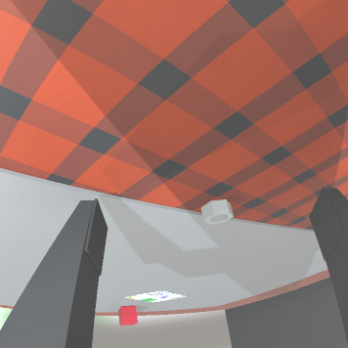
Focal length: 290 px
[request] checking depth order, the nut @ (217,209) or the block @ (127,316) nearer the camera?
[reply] the nut
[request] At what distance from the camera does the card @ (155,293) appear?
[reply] 33.7 centimetres
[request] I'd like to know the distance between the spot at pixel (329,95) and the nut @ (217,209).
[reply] 7.0 centimetres
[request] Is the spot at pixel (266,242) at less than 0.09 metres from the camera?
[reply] no
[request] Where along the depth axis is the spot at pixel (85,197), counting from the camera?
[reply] 11.3 centimetres
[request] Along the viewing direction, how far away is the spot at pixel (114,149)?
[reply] 9.2 centimetres
